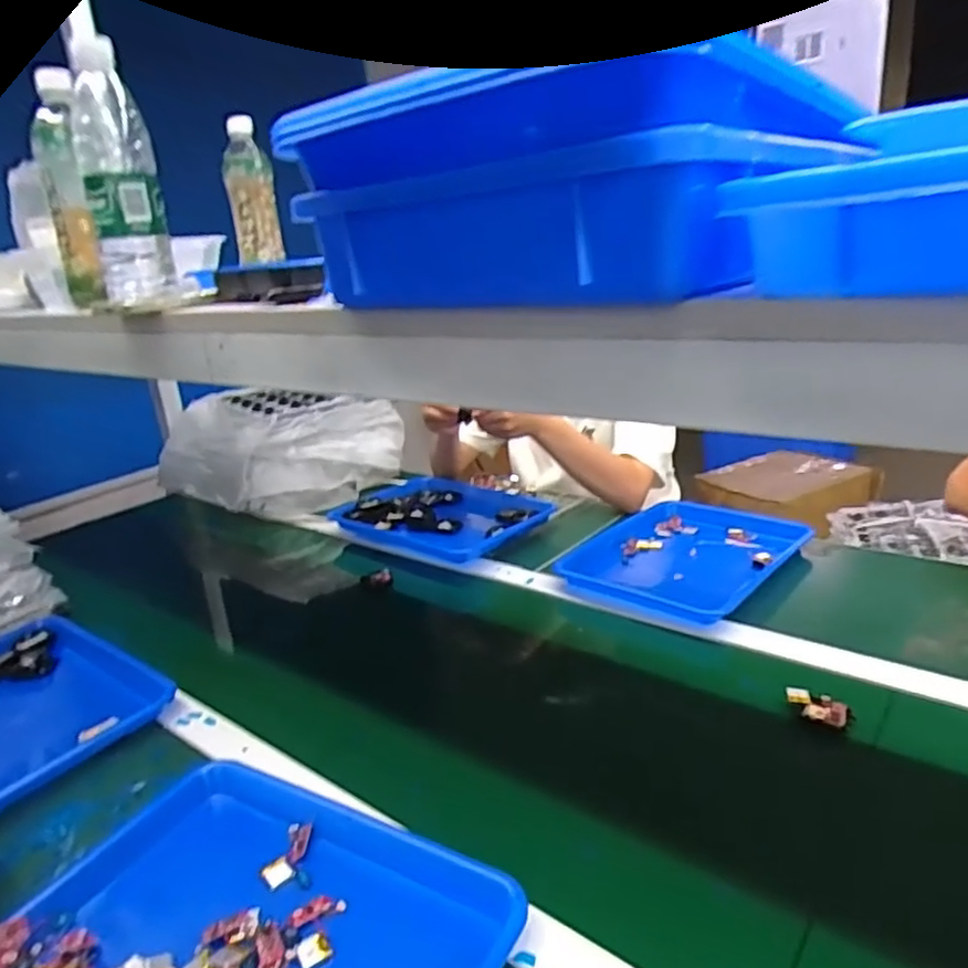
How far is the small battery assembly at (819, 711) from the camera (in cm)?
66.1
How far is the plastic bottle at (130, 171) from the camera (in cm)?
64.8
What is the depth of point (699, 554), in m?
0.952
